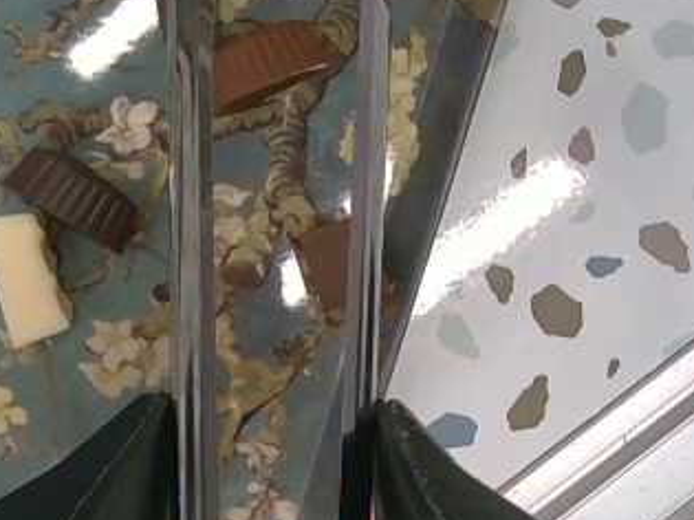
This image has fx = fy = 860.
the brown chocolate at (51, 179) width across - 16 millimetres.
the brown chocolate at (51, 179) span - 34 millimetres.
distance camera to the brown chocolate at (51, 179) - 224 millimetres.
